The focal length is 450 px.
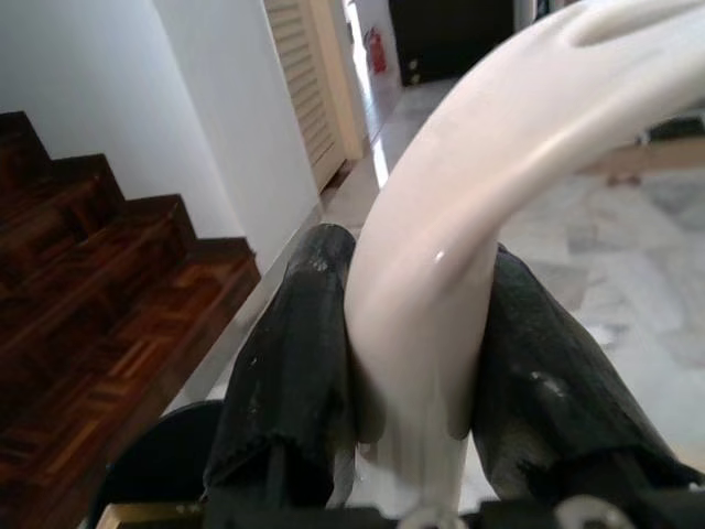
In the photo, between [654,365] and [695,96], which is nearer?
[695,96]

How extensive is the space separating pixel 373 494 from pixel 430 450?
1.3cm

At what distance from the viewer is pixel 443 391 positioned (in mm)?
62

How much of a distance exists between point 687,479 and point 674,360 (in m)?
1.075

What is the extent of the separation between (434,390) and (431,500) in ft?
0.098

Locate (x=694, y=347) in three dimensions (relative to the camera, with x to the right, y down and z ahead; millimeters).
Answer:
(724, 194, 936)

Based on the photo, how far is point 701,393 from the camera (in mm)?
863

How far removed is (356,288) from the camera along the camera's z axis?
0.199ft

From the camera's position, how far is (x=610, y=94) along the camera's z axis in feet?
0.199

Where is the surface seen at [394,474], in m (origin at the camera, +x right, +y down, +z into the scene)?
(0.007, 0.036, 0.072)

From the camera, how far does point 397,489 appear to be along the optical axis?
74mm

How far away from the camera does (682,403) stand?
0.856 m

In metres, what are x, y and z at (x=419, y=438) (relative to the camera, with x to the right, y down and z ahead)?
(0.010, 0.028, 0.067)

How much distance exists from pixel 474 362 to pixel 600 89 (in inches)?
1.64

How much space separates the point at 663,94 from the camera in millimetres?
60

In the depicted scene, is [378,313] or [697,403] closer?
[378,313]

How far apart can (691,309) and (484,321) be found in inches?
48.13

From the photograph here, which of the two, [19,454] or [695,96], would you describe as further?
[19,454]

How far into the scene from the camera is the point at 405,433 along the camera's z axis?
0.067 meters

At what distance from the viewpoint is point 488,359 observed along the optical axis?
0.063 metres

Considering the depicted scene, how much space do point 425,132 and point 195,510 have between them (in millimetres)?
851
